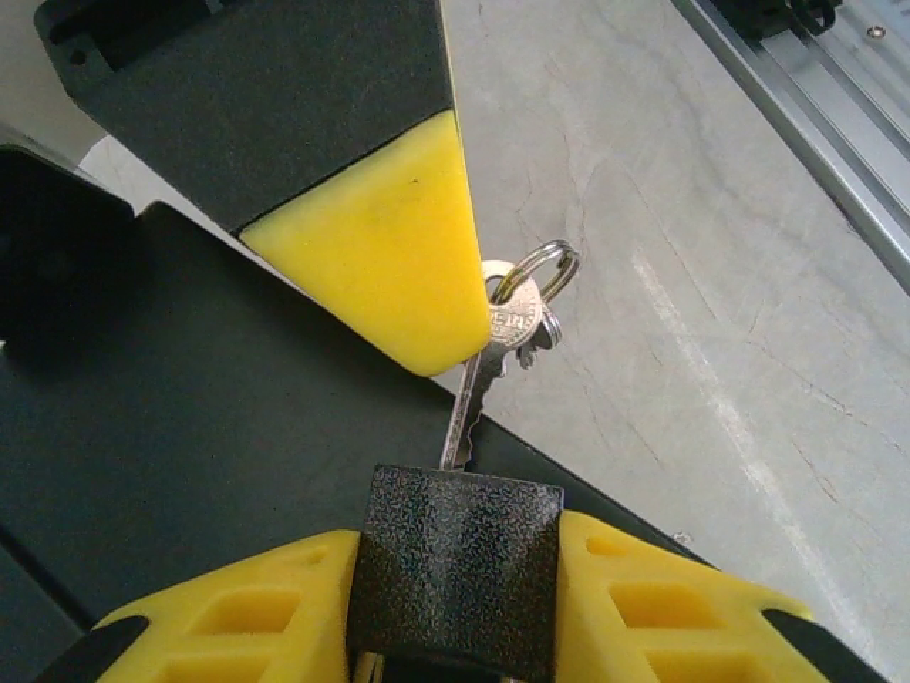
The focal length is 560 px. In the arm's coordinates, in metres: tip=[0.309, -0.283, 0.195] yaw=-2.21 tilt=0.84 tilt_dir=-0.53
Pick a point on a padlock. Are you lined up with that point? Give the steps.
Padlock: at (455, 564)
Where the gripper would land if it went straight down: (451, 554)
Offset right in the image ≈ 0.002 m
Offset up in the image ≈ -0.001 m
Image right, in the arm's axes = (cos(yaw), sin(yaw)) = (cos(-2.21), sin(-2.21)) = (-0.597, -0.803)
Image up, in the arm's axes = (-sin(yaw), cos(yaw)) = (0.803, -0.597)
Move = offset right × image right + offset up × image up = 0.002 × (-0.597, -0.803) + (-0.001) × (0.803, -0.597) = (-0.002, -0.001) m
Goal = tip + move = (0.309, -0.283) + (-0.002, -0.001) = (0.307, -0.284) m
Length of the move = √((-0.002)² + (-0.001)²) = 0.002 m
Lined up (within 0.02 m)? 0.002 < 0.02, so yes
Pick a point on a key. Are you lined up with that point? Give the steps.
Key: at (509, 330)
Where the gripper would land if it went straight down: (451, 554)
Offset right in the image ≈ 0.012 m
Offset up in the image ≈ 0.040 m
Image right, in the arm's axes = (cos(yaw), sin(yaw)) = (cos(-2.21), sin(-2.21)) = (-0.597, -0.803)
Image up, in the arm's axes = (-sin(yaw), cos(yaw)) = (0.803, -0.597)
Move = offset right × image right + offset up × image up = 0.012 × (-0.597, -0.803) + 0.040 × (0.803, -0.597) = (0.025, -0.034) m
Goal = tip + move = (0.309, -0.283) + (0.025, -0.034) = (0.334, -0.317) m
Length of the move = √(0.025² + (-0.034)²) = 0.042 m
Lined up (within 0.02 m)? 0.042 ≥ 0.02, so no
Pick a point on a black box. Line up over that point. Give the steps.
Black box: at (171, 427)
Where the gripper would land if it went straight down: (451, 554)
Offset right in the image ≈ -0.056 m
Offset up in the image ≈ 0.024 m
Image right, in the arm's axes = (cos(yaw), sin(yaw)) = (cos(-2.21), sin(-2.21)) = (-0.597, -0.803)
Image up, in the arm's axes = (-sin(yaw), cos(yaw)) = (0.803, -0.597)
Move = offset right × image right + offset up × image up = -0.056 × (-0.597, -0.803) + 0.024 × (0.803, -0.597) = (0.053, 0.031) m
Goal = tip + move = (0.309, -0.283) + (0.053, 0.031) = (0.362, -0.252) m
Length of the move = √(0.053² + 0.031²) = 0.061 m
Lined up before moving (within 0.02 m)? 0.061 ≥ 0.02, so no
